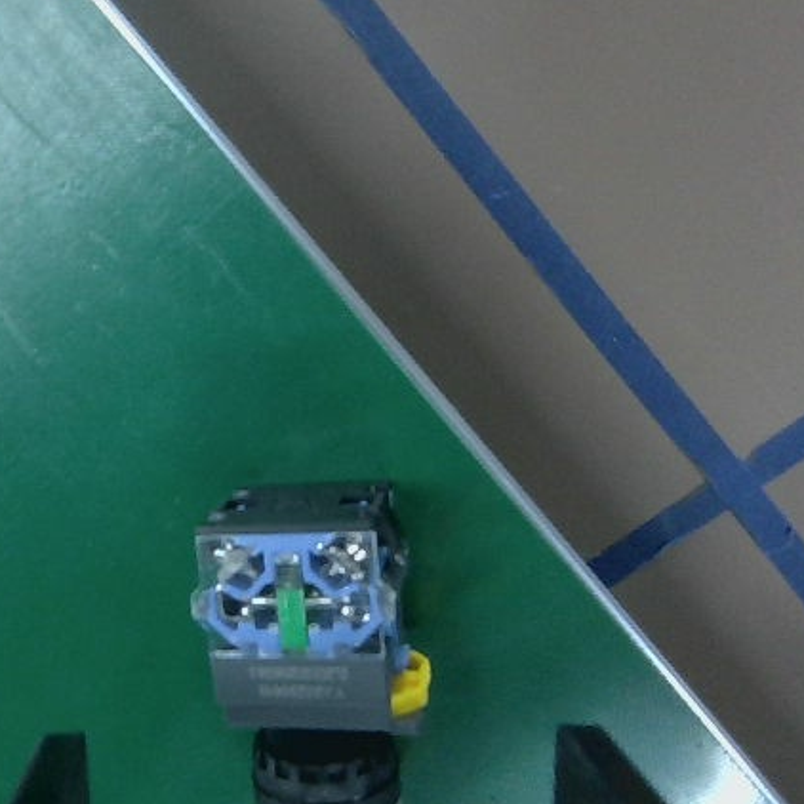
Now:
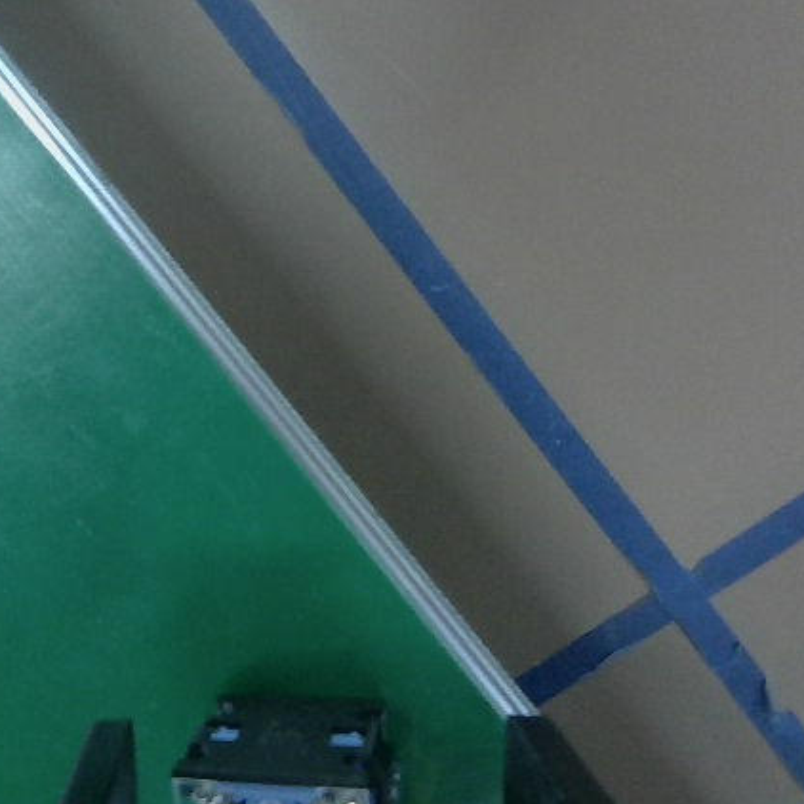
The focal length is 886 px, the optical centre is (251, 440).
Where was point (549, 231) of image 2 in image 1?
[605, 135]
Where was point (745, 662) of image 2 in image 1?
[798, 545]
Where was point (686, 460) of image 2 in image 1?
[739, 353]
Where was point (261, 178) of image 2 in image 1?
[325, 94]
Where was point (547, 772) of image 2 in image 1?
on the gripper
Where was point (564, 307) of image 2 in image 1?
[620, 209]
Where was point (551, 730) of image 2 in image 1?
on the gripper
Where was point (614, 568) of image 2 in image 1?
[670, 460]
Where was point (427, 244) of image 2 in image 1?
[487, 153]
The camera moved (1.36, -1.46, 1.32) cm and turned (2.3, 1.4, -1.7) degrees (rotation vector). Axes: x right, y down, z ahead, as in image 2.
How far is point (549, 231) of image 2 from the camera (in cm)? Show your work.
In image 1: (605, 135)
Lens distortion: small
Without the rotation = (605, 135) rotated by (-2.3, -1.4, 1.7) degrees = (584, 187)
Shift in y = 187 − 231 = -44 px
Pixels from centre = 187 − 440 = -253 px
Depth = (focal length × move down − pixels from centre × move ahead) / shift = (886 × (-1.46) − (-253) × 1.32) / (-44) = (-1293.56 − (-333.96)) / (-44) = -959.6 / (-44) = 21.8 cm
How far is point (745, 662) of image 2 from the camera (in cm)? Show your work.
In image 1: (798, 545)
Lens distortion: small
Without the rotation = (798, 545) rotated by (-2.3, -1.4, 1.7) degrees = (768, 595)
Shift in y = 595 − 662 = -67 px
Pixels from centre = 595 − 440 = 155 px
Depth = (focal length × move down − pixels from centre × move ahead) / shift = (886 × (-1.46) − 155 × 1.32) / (-67) = (-1293.56 − 204.6) / (-67) = -1498.16 / (-67) = 22.4 cm
